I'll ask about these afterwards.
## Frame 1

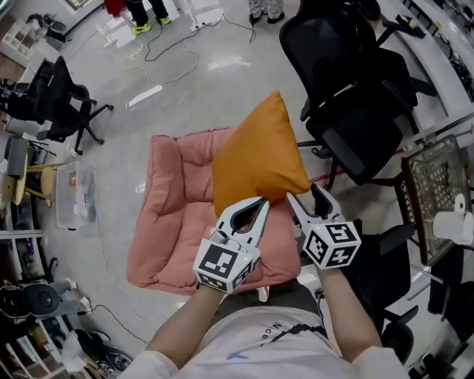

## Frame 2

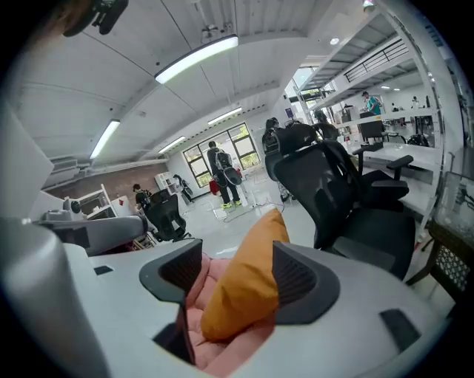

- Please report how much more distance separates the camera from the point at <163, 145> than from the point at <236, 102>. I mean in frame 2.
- 2.7 ft farther.
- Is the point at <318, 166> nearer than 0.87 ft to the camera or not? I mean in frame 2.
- no
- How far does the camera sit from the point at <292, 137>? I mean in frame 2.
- That's 2.1 ft.
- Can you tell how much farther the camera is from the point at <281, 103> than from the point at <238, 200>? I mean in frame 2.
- Close to 4.5 ft.
